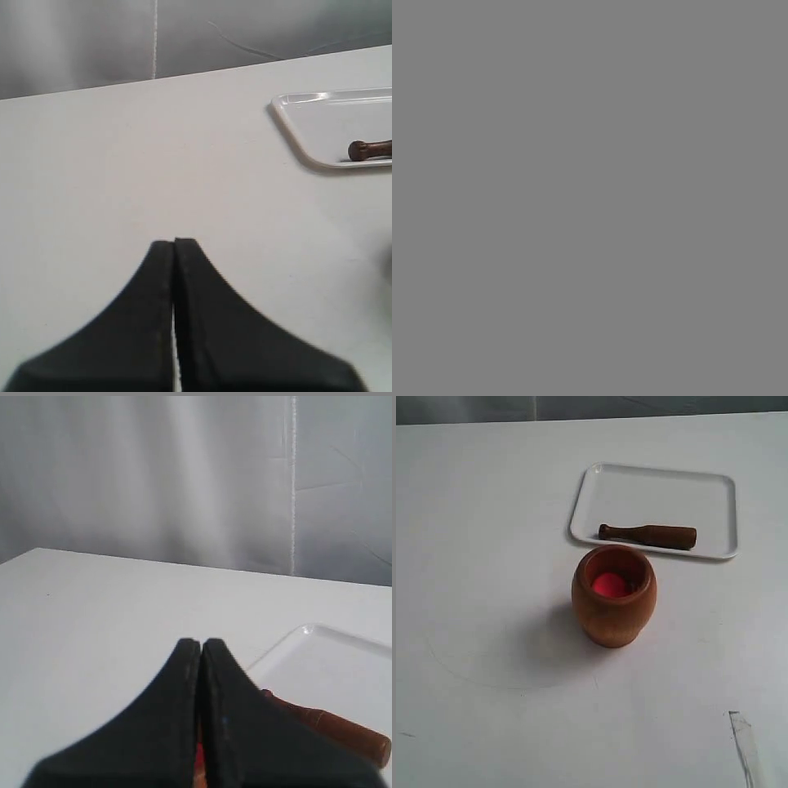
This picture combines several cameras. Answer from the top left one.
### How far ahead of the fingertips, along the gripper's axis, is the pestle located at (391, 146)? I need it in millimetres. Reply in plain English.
In the pointing direction, the distance still to close between the jaws and the pestle located at (391, 146) is 296 mm.

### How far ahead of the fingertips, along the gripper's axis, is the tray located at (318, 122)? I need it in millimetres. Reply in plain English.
In the pointing direction, the distance still to close between the jaws and the tray located at (318, 122) is 375 mm.

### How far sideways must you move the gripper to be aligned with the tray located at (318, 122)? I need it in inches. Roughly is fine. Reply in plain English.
Centering the tool tip on the tray located at (318, 122) calls for a sideways translation of 7 in to the right.

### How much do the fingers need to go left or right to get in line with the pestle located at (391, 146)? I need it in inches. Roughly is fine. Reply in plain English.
Measured left/right from the fingertips, the pestle located at (391, 146) sits 9 in to the right.

